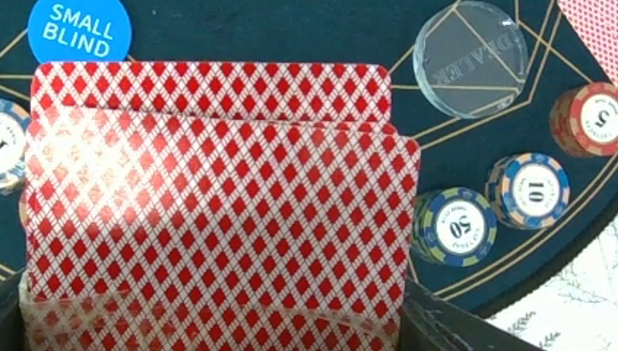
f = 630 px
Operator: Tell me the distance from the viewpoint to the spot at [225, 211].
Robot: It's 10.4 centimeters away.
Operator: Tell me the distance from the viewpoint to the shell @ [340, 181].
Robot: I can't find the shell in this picture.
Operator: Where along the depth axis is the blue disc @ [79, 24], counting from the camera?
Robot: Roughly 29.8 centimeters from the viewpoint.
